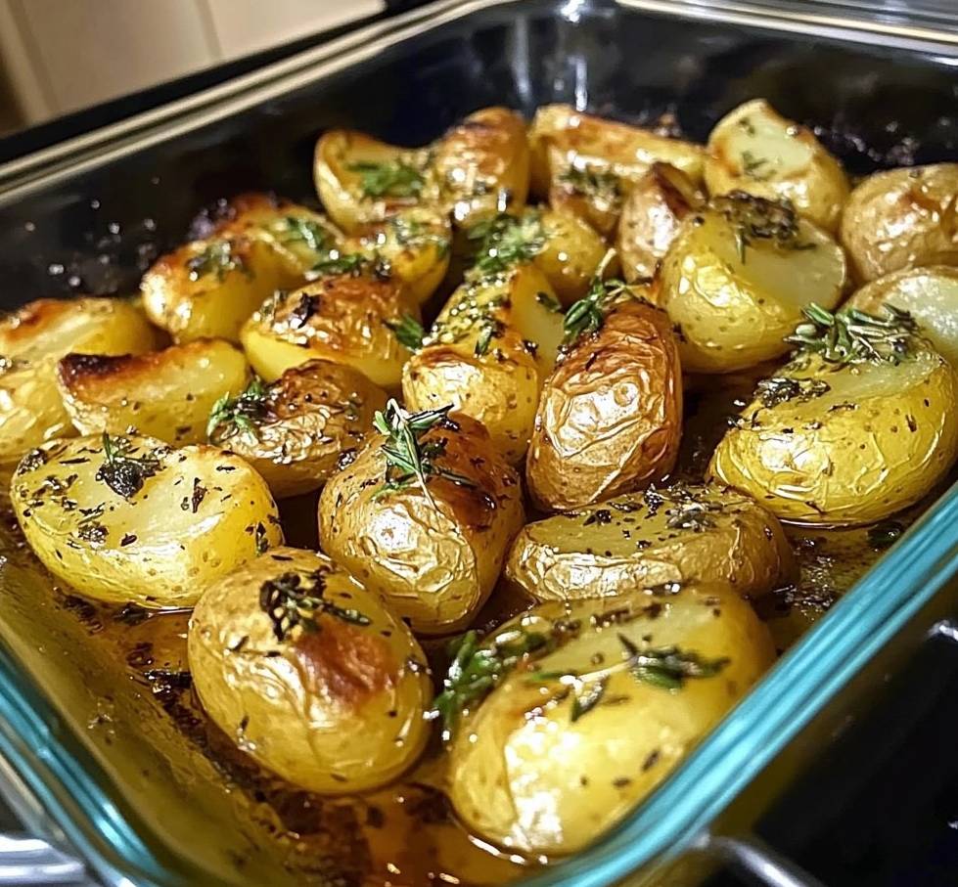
Set the gripper width for the shiny oily potato at (599,710): how wide is it in cm?
~3.7 cm

Distance, the thyme sprig at (856,334) to the shiny oily potato at (599,710) in cm?
~12.0 cm

How much distance separates the camera from the shiny oily potato at (599,710) in cm?
~29.3 cm

How long do you think the shiny oily potato at (599,710) is in cm?
~6.1 cm

Work out how far the thyme sprig at (856,334) is from the camera's viewpoint. I need it in cm.
~37.1 cm

